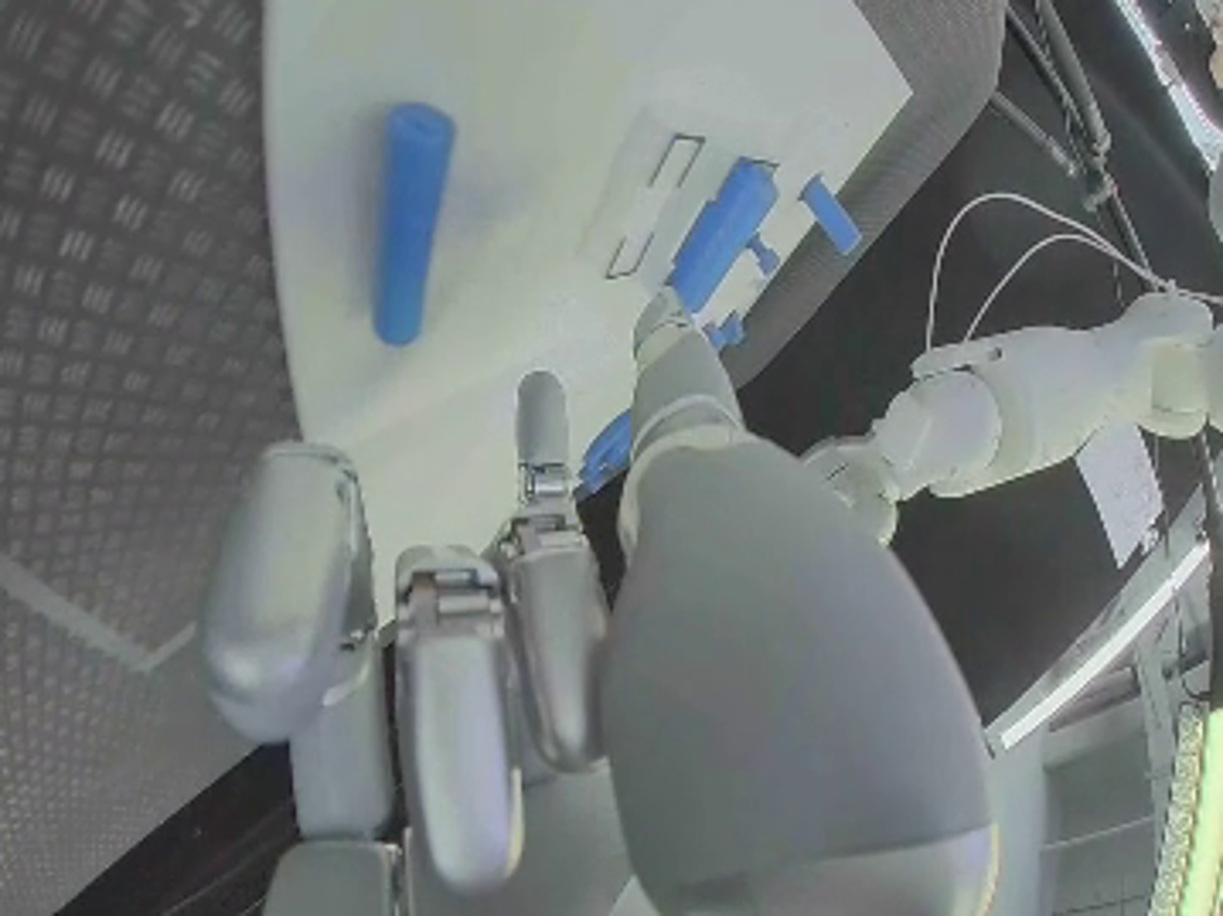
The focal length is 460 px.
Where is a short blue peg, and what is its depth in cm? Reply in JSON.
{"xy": [410, 223], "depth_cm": 8.6}
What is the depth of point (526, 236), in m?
0.140
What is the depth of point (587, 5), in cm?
8.7
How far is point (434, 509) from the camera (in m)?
0.250
